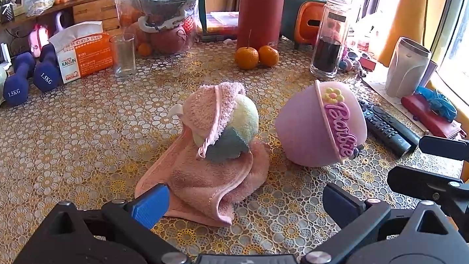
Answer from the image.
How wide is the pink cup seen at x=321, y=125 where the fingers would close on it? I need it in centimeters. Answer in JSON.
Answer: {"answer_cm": 10.1}
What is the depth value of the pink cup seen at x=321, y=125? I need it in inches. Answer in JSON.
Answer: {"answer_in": 9.7}
